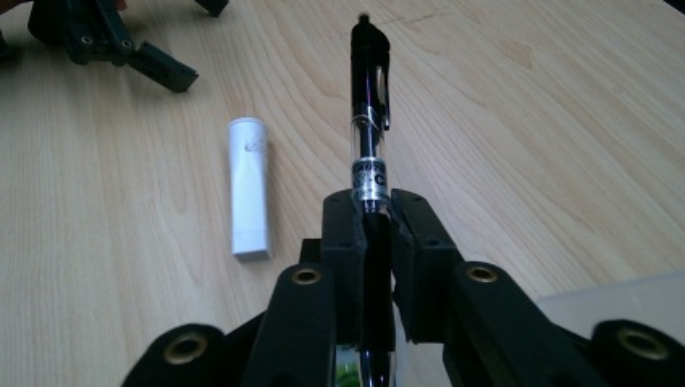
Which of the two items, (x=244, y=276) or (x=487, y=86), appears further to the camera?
(x=487, y=86)

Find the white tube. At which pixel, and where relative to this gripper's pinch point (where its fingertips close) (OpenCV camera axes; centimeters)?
(251,189), offset (-6.1, -0.9, 9.0)

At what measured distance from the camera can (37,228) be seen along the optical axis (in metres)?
0.210

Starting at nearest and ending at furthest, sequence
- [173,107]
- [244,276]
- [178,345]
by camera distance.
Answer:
[178,345] → [244,276] → [173,107]

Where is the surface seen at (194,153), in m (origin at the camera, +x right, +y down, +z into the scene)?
(-0.101, -0.027, 0.240)

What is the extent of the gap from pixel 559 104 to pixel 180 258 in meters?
0.293

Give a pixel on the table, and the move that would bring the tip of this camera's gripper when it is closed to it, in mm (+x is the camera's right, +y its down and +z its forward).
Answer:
(567,121), offset (161, -61, 150)

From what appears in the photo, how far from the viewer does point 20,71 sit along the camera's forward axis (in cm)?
27.4

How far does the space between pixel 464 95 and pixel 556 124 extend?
0.071m

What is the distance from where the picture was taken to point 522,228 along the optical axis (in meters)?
0.218

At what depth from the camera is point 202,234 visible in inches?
8.29

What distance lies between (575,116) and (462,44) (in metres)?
0.109

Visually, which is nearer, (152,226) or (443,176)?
(152,226)

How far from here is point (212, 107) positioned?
261 millimetres

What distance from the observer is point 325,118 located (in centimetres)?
25.8

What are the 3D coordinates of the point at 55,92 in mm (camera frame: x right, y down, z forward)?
(-217, -76, 264)

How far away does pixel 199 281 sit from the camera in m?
0.196

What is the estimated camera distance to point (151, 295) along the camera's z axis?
19.2 centimetres

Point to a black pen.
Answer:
(369,105)

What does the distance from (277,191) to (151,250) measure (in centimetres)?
8.1
